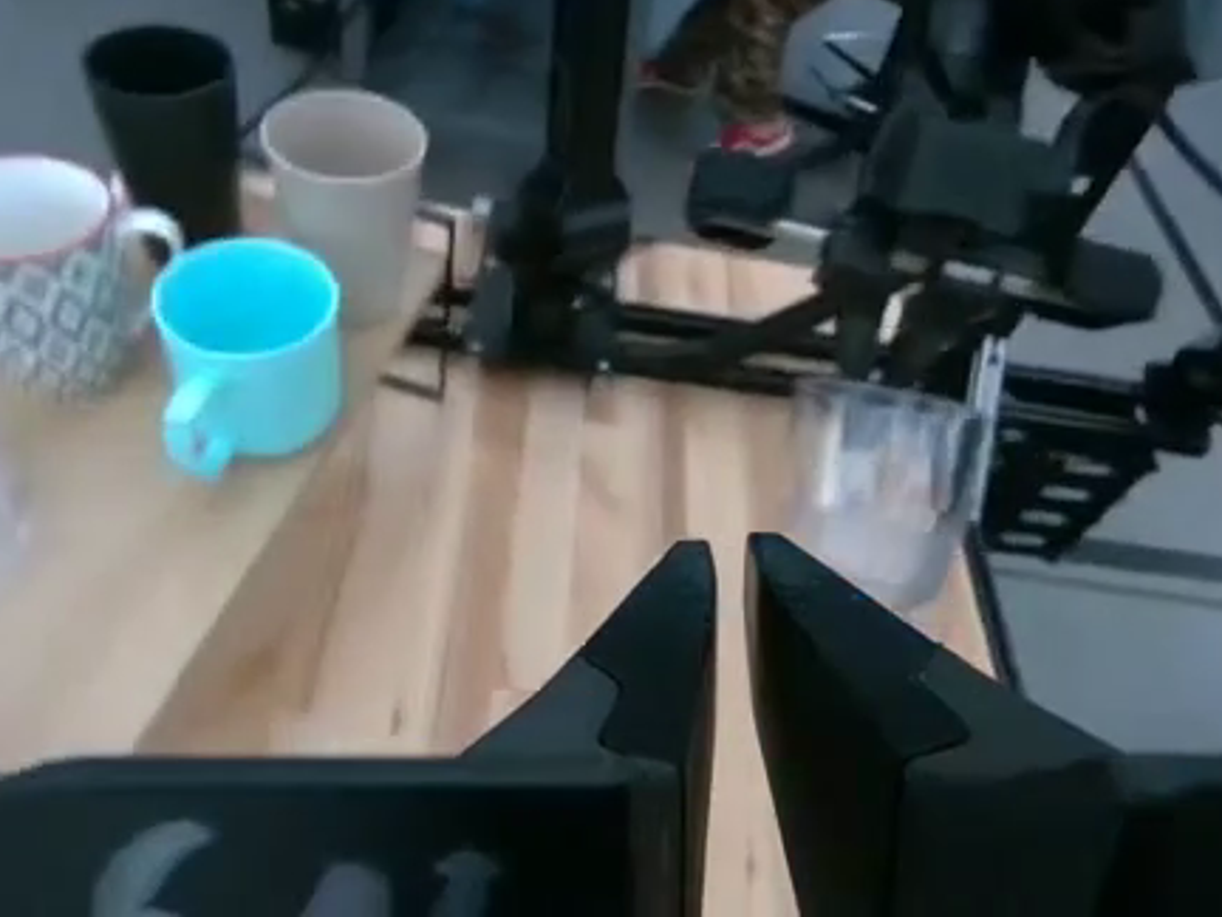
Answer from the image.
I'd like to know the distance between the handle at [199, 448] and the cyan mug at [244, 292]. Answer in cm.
That's roughly 9.3 cm.
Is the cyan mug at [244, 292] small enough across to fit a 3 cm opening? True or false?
False.
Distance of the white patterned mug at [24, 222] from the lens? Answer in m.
It's 0.440 m away.
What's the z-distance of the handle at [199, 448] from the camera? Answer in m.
Around 0.441 m.
